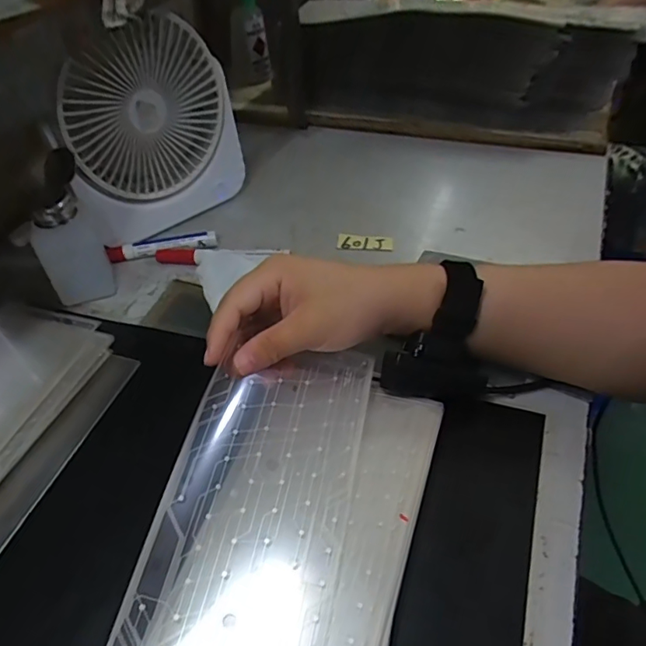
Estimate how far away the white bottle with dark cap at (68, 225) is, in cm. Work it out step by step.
Edges: (50, 150), (102, 299)
Actual size: about 14.5 cm
Size in the image = sqrt((102 - 50)^2 + (299 - 150)^2) = 158 px
Focal length: about 510 px
Distance from the camera = focal length * actual size / size in the image = 510 * 14.5 / 158 = 46.8 cm
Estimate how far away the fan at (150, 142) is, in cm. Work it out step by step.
Edges: (107, 32), (192, 216)
Actual size: about 20.1 cm
Size in the image = sqrt((192 - 107)^2 + (216 - 32)^2) = 203 px
Distance from the camera = focal length * actual size / size in the image = 510 * 20.1 / 203 = 50.5 cm
